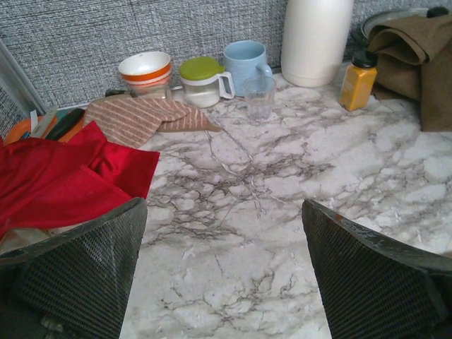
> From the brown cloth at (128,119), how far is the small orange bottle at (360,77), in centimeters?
About 44.0 centimeters.
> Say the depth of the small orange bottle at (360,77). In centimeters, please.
About 49.9 centimeters.
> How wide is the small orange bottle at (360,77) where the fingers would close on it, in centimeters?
About 5.3 centimeters.
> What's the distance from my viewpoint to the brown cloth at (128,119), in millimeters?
About 531 millimeters.
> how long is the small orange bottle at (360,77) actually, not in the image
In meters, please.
About 0.110 meters.
